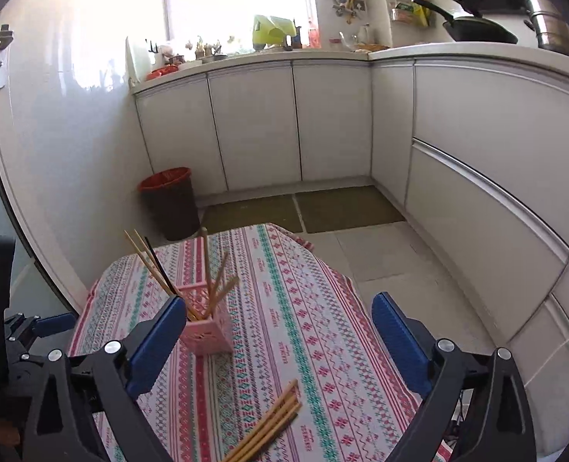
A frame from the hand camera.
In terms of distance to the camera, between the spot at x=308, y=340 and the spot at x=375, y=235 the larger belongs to the spot at x=375, y=235.
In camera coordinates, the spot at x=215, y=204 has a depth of 131 cm.
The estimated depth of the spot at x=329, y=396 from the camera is 27 cm.
